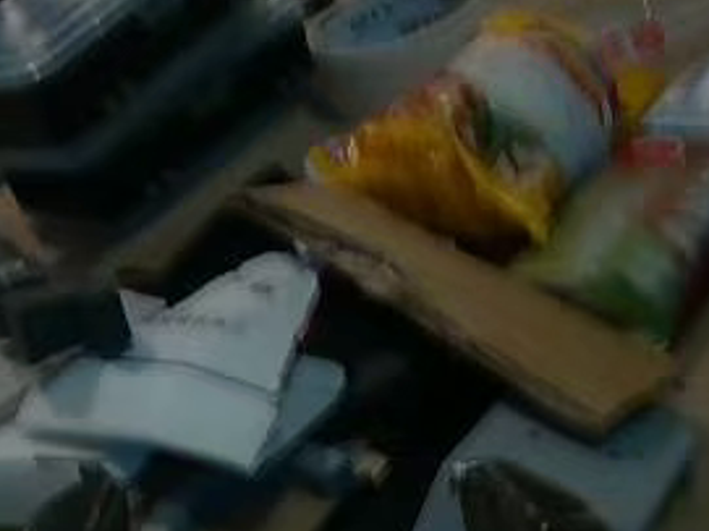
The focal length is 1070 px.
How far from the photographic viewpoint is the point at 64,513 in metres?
0.095

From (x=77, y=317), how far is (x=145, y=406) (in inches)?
1.77

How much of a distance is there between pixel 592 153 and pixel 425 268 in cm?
8.4

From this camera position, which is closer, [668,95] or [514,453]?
[514,453]

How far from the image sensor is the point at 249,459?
29.5 cm

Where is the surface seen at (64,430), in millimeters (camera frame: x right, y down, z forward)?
(-92, 52, 327)

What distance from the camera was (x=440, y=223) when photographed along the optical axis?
0.373 meters

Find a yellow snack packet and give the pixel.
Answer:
(485,126)

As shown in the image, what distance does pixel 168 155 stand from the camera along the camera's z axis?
0.495 metres

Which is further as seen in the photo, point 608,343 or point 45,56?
point 45,56

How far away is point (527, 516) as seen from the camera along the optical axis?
96mm

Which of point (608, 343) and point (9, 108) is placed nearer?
point (608, 343)

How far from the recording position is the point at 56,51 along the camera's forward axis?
43.9cm

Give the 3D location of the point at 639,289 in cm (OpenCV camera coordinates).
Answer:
(8.1, 0.7, 32.3)

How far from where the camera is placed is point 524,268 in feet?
1.130

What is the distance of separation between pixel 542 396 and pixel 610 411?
0.061 ft

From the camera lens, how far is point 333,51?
0.507m

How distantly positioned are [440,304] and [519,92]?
0.097 meters
